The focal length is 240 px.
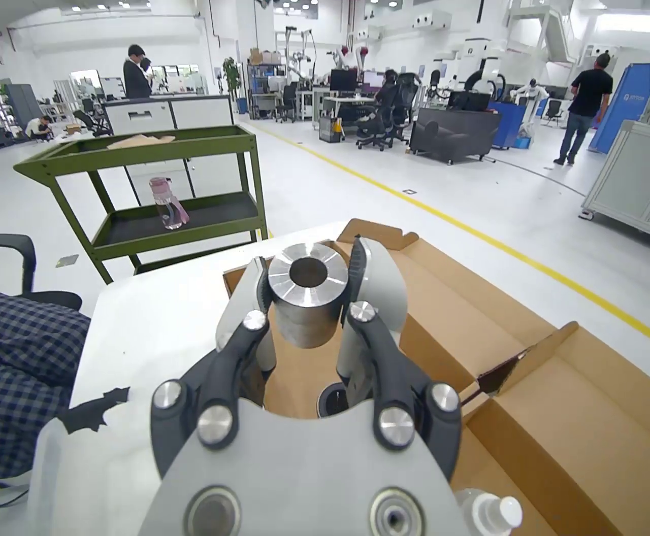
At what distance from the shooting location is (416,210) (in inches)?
76.45

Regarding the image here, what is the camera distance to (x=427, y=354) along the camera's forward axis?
307 mm

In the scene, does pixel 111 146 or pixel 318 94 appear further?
pixel 318 94

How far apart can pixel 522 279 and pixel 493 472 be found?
1.42m

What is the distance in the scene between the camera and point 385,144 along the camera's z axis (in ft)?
11.96

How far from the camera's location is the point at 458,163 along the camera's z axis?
2.99 metres

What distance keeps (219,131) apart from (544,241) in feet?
6.89

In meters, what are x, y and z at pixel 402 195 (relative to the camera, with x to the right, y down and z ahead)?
(0.748, -0.565, 2.186)

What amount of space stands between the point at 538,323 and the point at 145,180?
2.02 meters

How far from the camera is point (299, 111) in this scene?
4951 mm

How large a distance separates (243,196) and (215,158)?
676 millimetres

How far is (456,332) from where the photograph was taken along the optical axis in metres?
0.31

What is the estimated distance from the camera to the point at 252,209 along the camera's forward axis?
112.9 cm

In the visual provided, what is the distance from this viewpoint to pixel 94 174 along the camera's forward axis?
0.97 meters

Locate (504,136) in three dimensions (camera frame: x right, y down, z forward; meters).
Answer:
(2.625, -1.725, 3.281)

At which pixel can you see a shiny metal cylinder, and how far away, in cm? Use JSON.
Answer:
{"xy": [306, 299], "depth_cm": 10.6}

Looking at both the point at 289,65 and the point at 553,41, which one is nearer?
the point at 553,41

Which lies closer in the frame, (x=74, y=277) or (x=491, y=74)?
(x=74, y=277)
